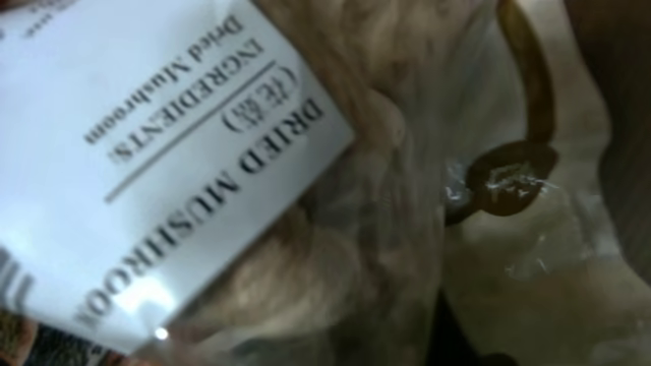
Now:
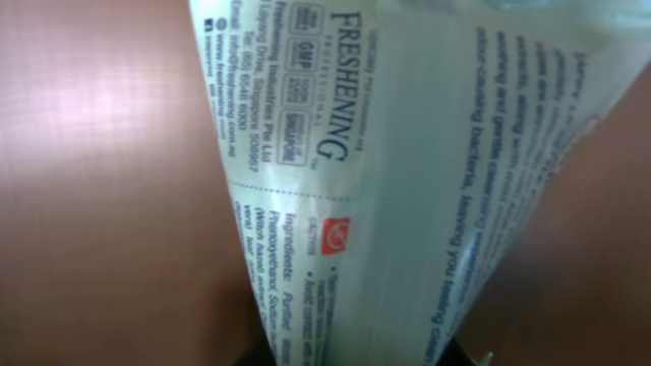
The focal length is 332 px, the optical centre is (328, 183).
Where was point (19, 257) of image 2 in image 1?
out of view
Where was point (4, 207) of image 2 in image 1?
out of view
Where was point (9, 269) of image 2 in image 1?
out of view
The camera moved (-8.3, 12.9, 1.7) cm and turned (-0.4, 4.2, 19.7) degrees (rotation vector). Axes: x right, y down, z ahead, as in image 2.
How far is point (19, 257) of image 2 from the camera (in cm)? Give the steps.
In image 1: out of view, so can't triangulate
Estimated depth ≈ 8.3 cm
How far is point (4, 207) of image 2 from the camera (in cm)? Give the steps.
In image 1: out of view, so can't triangulate
Estimated depth ≈ 7.9 cm
